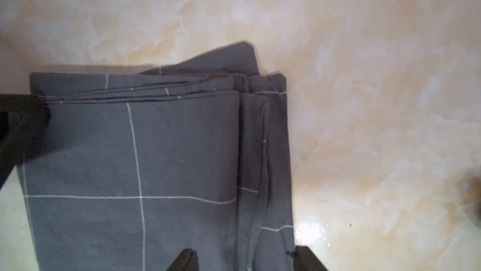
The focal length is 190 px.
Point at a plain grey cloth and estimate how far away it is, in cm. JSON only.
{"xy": [155, 169], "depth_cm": 13.5}
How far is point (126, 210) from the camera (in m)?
0.14
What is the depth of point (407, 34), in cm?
13.6
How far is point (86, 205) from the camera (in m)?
0.14
